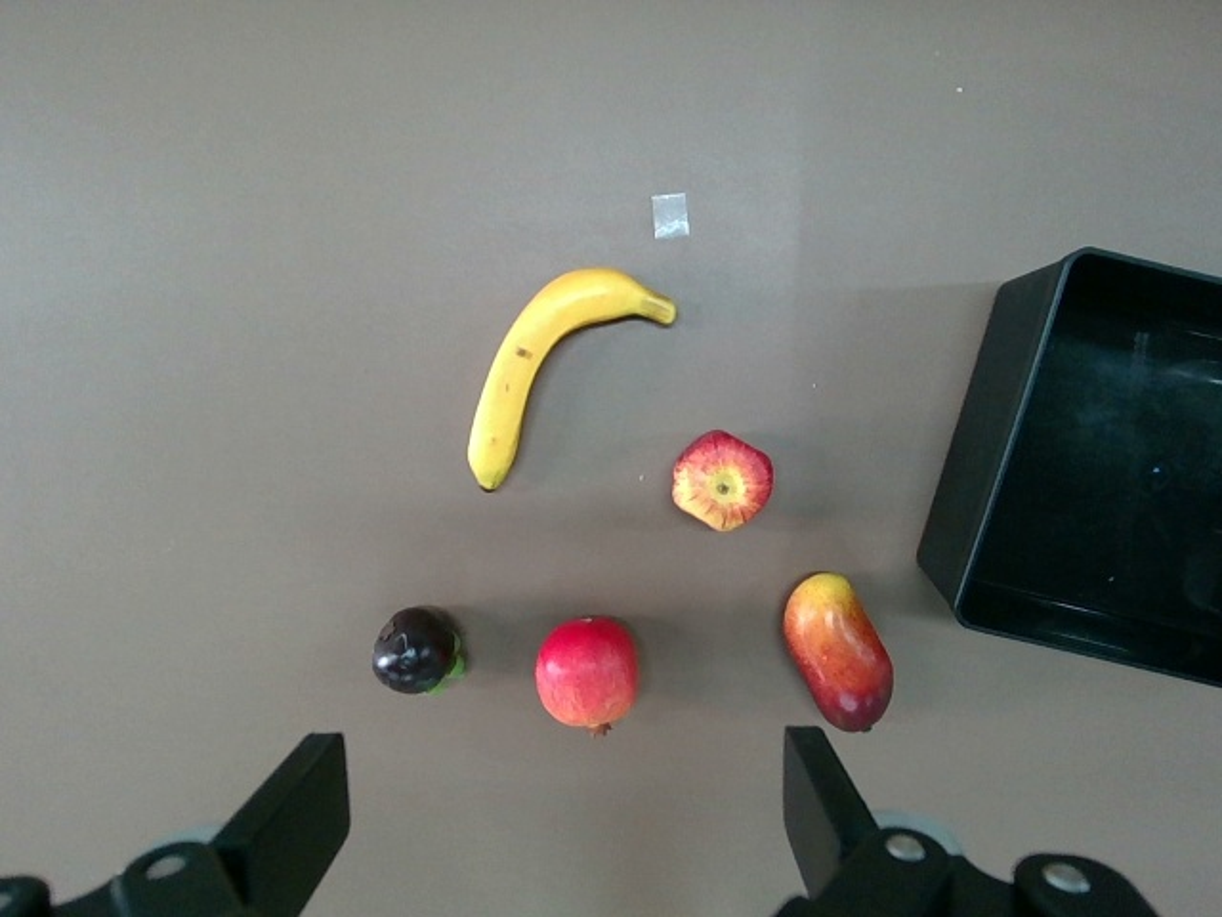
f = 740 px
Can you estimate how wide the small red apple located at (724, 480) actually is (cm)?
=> 6.5 cm.
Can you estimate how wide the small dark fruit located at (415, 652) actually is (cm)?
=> 6.8 cm.
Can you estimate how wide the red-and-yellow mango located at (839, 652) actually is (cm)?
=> 6.2 cm.
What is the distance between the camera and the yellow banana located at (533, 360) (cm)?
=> 51.2 cm.
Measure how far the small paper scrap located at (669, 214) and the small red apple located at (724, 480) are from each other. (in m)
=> 0.195 m.
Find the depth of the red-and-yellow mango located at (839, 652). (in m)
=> 0.526 m.
